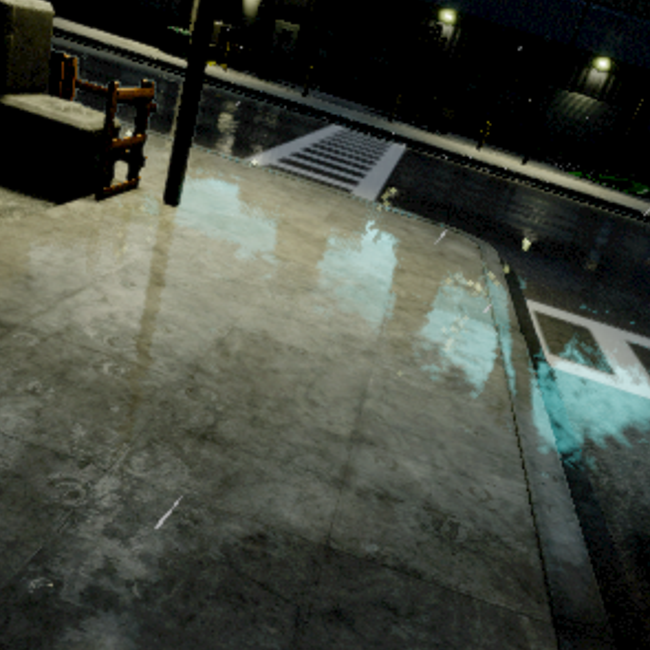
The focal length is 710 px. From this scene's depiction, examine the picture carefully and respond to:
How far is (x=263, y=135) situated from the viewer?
19.4 meters

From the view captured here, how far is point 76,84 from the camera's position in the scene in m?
9.13

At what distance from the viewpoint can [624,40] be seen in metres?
40.7

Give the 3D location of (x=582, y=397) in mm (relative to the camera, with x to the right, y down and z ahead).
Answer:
(2788, 817, 7722)

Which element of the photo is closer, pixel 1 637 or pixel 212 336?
pixel 1 637

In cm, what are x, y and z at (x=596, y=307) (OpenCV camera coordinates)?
(445, -24, 1191)

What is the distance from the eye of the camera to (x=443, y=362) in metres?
6.72

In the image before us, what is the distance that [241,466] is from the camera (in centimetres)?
413

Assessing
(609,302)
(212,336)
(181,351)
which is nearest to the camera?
(181,351)

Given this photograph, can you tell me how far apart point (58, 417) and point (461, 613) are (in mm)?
2507

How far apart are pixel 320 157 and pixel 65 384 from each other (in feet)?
49.3

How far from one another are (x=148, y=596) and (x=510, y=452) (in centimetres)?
322

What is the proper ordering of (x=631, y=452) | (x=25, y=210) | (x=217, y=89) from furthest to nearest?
(x=217, y=89) → (x=25, y=210) → (x=631, y=452)

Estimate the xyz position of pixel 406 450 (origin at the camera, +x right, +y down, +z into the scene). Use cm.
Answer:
(57, 89, 490)

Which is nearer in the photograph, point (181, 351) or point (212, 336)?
point (181, 351)

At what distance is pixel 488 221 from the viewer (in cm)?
1688

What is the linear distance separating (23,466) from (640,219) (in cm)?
2728

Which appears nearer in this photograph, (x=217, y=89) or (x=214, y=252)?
(x=214, y=252)

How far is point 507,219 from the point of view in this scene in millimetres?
18069

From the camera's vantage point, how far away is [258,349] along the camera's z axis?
5.78 meters

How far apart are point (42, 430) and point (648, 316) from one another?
11172mm

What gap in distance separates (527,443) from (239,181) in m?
7.56

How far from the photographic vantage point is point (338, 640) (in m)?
3.05
